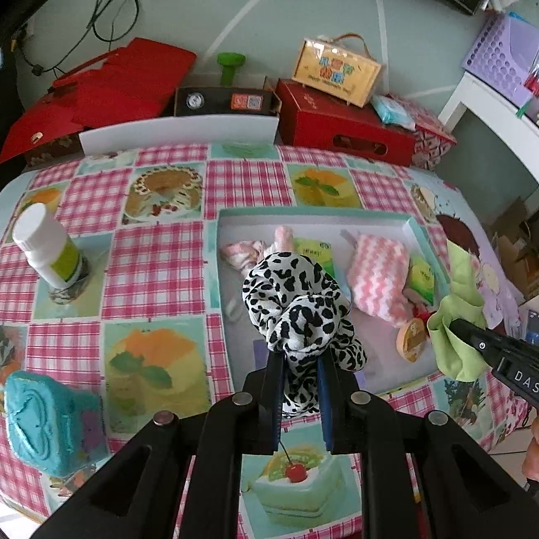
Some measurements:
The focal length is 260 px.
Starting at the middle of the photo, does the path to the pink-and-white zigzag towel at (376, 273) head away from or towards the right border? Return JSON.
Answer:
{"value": "towards"}
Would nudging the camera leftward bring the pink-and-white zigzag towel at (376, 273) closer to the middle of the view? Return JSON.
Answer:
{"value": "no"}
